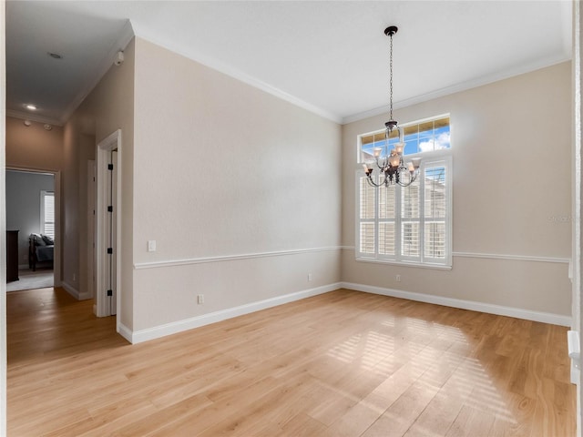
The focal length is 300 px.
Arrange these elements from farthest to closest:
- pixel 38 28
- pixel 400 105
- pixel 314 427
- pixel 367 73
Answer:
1. pixel 400 105
2. pixel 367 73
3. pixel 38 28
4. pixel 314 427

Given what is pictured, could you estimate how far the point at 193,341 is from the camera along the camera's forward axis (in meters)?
3.27

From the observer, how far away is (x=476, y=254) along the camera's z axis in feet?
14.6

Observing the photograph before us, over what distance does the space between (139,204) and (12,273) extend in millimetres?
5846

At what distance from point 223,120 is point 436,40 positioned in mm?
2824

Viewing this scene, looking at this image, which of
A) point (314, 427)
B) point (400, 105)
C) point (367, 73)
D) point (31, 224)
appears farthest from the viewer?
point (31, 224)

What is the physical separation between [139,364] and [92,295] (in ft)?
10.3

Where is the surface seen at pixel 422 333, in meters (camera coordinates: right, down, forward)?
(1.58, 1.39, 3.56)

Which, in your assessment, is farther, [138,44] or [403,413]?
[138,44]

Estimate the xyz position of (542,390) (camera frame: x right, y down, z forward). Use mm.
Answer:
(1991, 1363, 2342)

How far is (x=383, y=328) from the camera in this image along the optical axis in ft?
12.3

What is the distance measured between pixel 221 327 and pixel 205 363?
950 mm

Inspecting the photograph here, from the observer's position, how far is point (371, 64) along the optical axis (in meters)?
4.04

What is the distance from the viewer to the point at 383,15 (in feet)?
10.1

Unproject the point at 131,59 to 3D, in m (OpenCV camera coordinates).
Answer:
(-1.80, -1.79, 3.32)

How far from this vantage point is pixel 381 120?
562cm

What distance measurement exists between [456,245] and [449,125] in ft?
6.40

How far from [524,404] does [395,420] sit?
1010 mm

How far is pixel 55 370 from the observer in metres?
2.65

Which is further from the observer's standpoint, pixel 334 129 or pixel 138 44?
pixel 334 129

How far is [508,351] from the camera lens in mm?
3043

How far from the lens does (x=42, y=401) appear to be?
218cm

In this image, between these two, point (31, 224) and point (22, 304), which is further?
point (31, 224)
